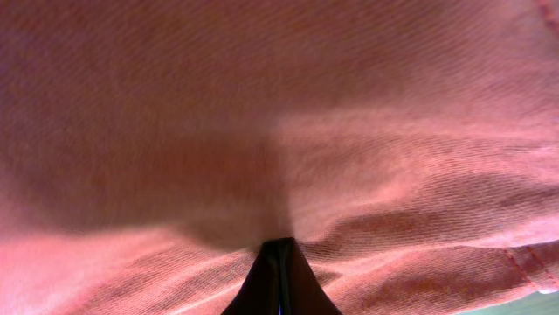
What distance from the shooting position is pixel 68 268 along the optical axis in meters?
0.089

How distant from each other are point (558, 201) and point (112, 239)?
0.449ft

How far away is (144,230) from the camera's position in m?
0.083

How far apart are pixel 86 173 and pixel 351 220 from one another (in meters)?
0.077

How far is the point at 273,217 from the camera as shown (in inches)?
3.44

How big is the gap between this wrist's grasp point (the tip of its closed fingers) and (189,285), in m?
0.035

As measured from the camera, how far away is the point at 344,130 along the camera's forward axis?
0.071 metres

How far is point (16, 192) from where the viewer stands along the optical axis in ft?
0.229

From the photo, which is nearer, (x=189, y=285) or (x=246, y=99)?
(x=246, y=99)

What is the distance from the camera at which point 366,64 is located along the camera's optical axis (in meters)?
0.060

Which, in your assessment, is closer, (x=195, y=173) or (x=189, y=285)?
(x=195, y=173)

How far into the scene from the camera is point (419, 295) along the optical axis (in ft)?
0.378

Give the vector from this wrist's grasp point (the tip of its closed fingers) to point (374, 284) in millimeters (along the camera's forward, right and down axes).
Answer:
(23, 41, 19)

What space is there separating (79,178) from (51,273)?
1.71 inches

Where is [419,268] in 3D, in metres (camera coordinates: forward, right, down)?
(0.114, 0.058, 0.045)

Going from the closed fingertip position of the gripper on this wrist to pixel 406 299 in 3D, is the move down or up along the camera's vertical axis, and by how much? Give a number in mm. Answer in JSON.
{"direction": "down", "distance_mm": 25}

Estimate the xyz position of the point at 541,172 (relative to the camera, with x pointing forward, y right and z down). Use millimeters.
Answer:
(83, 78, 5)

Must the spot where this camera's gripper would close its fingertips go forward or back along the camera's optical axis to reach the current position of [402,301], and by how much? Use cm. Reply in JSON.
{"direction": "forward", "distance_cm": 2.3}

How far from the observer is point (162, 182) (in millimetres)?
74

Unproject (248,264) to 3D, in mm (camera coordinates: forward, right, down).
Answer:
(100, -10, 38)

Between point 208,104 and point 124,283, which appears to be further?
point 124,283

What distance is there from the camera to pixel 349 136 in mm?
73

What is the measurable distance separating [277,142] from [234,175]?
15mm

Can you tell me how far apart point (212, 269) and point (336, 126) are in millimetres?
67

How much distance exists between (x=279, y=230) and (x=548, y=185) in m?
0.084
